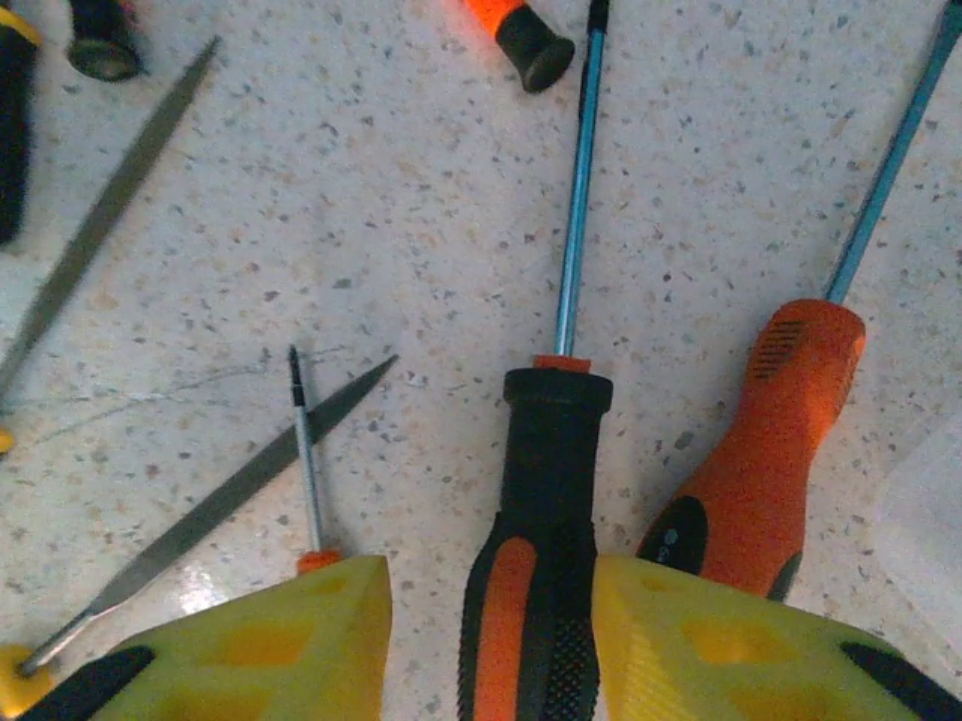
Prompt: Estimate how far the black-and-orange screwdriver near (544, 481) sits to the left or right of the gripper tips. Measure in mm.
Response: right 11 millimeters

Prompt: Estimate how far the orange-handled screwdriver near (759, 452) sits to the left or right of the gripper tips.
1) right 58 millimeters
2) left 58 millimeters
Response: 1)

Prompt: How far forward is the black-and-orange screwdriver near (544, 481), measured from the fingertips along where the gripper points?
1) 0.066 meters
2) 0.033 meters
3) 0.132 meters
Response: 2)

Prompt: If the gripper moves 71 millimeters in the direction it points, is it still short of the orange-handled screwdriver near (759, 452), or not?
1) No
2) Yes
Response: 1)

